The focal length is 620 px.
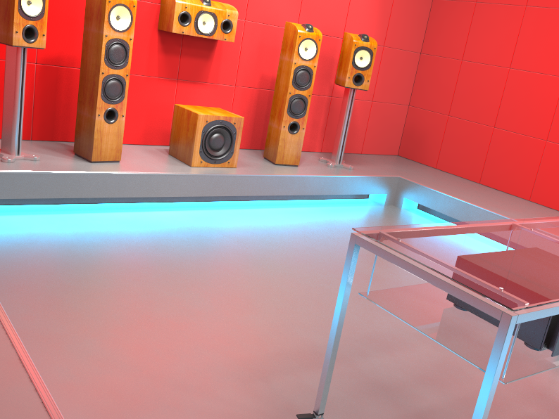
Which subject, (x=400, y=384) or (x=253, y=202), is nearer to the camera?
(x=400, y=384)

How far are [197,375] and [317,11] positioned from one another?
3703 millimetres

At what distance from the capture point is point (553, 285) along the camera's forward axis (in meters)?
1.61

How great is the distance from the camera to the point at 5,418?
142 cm

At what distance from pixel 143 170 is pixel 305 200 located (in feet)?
4.76

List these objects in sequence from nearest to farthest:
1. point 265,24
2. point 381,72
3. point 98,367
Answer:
point 98,367
point 265,24
point 381,72

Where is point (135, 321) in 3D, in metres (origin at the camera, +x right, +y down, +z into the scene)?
(-0.58, 0.45, 2.50)

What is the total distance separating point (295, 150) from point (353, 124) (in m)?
1.19

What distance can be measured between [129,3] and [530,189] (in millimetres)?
3395

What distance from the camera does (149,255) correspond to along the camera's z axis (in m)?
3.20

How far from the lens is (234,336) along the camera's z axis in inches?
99.2

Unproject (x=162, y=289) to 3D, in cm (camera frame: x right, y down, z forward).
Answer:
(-53, 36, 284)

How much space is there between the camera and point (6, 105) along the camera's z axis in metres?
3.55

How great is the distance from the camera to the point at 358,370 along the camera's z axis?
243 centimetres

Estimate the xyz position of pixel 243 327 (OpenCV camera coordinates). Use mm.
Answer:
(-151, 493, 2610)

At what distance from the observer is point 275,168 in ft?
15.1

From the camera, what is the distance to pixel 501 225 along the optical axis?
2161 millimetres

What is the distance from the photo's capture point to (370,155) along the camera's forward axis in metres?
5.91

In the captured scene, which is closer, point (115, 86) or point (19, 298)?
point (19, 298)

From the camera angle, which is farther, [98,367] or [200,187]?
[200,187]

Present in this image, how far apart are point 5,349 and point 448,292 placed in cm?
118

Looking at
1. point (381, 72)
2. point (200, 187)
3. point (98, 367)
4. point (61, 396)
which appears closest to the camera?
point (61, 396)

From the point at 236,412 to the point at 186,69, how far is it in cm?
313
